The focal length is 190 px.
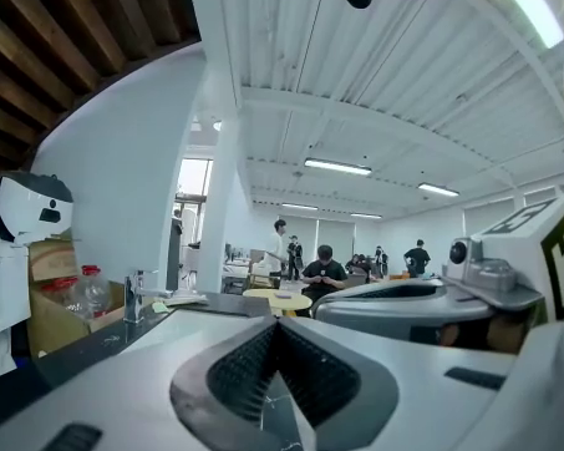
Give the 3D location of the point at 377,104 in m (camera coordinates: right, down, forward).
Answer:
(1.171, -1.462, 1.913)

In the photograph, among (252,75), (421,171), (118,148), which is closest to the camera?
(118,148)

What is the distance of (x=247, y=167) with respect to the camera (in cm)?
375.8

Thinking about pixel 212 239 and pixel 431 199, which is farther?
pixel 431 199

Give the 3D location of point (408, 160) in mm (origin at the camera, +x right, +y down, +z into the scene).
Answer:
(2330, -1184, 2994)

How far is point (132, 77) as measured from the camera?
3.714ft

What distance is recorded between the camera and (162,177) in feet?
3.658

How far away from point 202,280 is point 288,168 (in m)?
2.778

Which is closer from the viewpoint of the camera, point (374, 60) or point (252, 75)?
point (374, 60)

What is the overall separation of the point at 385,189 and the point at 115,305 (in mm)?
4841

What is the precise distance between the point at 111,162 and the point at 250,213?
3.191 m

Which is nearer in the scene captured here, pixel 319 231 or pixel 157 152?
pixel 157 152

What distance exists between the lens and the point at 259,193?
13.301 feet

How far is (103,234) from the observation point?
1001mm

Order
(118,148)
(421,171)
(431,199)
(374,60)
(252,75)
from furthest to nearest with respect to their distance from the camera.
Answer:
(431,199) → (421,171) → (252,75) → (374,60) → (118,148)

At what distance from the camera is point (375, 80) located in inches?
62.26

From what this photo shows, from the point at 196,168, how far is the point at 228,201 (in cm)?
327.0

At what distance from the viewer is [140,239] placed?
1051 mm

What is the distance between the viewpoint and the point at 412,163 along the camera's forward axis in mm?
3086

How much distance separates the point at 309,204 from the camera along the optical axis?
163.79 inches

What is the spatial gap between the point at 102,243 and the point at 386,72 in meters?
2.872

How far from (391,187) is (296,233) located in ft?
8.006

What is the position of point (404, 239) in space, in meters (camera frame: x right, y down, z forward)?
(3.099, 0.374, 4.347)
